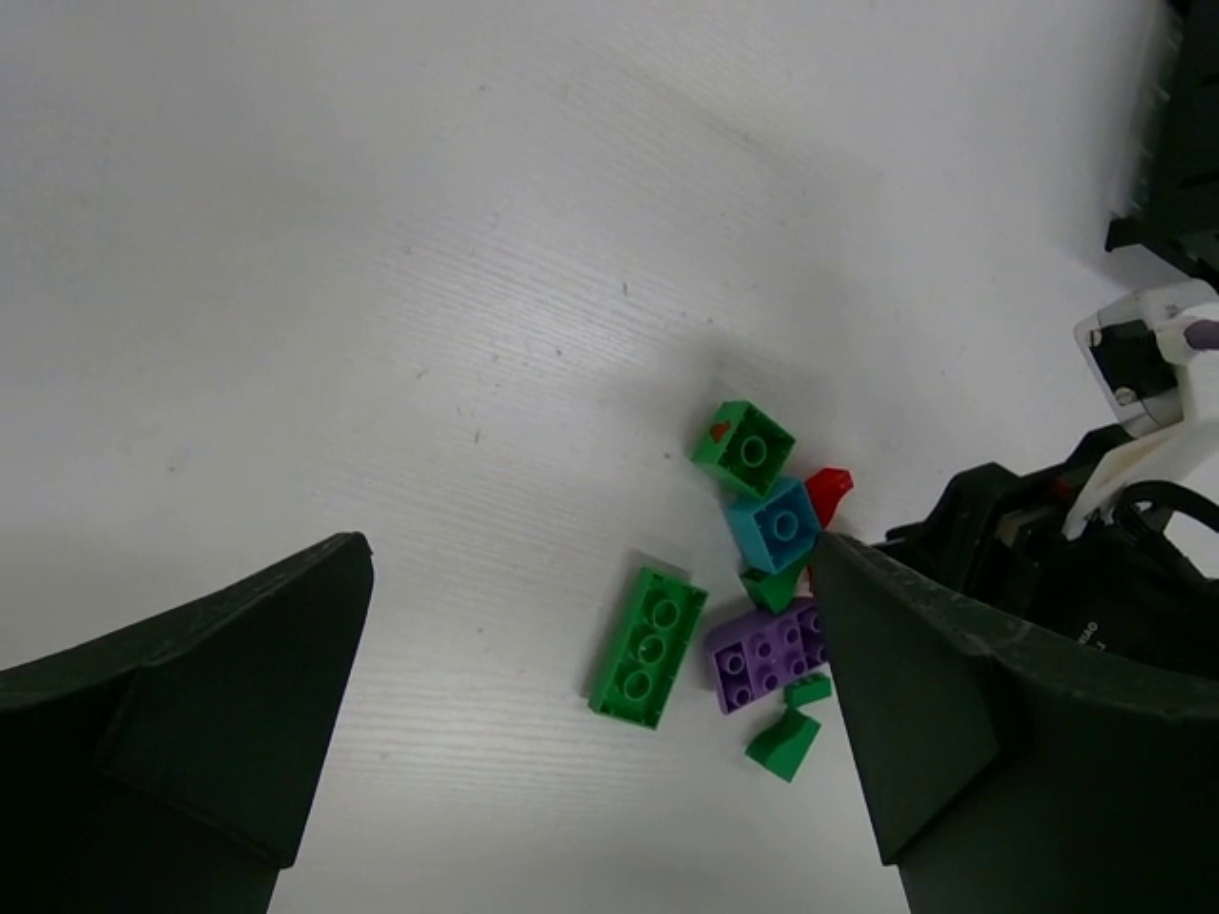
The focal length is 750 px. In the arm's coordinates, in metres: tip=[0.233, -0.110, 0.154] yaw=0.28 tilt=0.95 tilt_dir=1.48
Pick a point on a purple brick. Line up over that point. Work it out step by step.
Purple brick: at (759, 652)
Where the gripper would land: (426, 501)
Gap right in the picture ~ 0.144 m
Gap up in the picture ~ -0.072 m
Picture right, in the arm's axes = (cos(yaw), sin(yaw)) = (cos(0.28), sin(0.28)) = (0.961, 0.276)
Picture up, in the arm's axes = (-sin(yaw), cos(yaw)) = (-0.276, 0.961)
Move = gap right * picture right + gap up * picture up = 0.144 * (0.961, 0.276) + (-0.072) * (-0.276, 0.961) = (0.158, -0.029) m
Target = tip + move = (0.233, -0.110) + (0.158, -0.029) = (0.391, -0.139) m
Distance to move = sqrt(0.158**2 + (-0.029)**2) = 0.161 m
Lined up before the move (within 0.02 m)? 0.161 >= 0.02, so no
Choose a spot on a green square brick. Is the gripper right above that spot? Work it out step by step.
Green square brick: at (743, 448)
Where the gripper would land: (426, 501)
Gap right in the picture ~ 0.136 m
Gap up in the picture ~ 0.019 m
Picture right, in the arm's axes = (cos(yaw), sin(yaw)) = (cos(0.28), sin(0.28)) = (0.961, 0.276)
Picture up, in the arm's axes = (-sin(yaw), cos(yaw)) = (-0.276, 0.961)
Move = gap right * picture right + gap up * picture up = 0.136 * (0.961, 0.276) + 0.019 * (-0.276, 0.961) = (0.125, 0.056) m
Target = tip + move = (0.233, -0.110) + (0.125, 0.056) = (0.358, -0.054) m
Distance to move = sqrt(0.125**2 + 0.056**2) = 0.137 m
Lined up (within 0.02 m)? 0.137 >= 0.02, so no
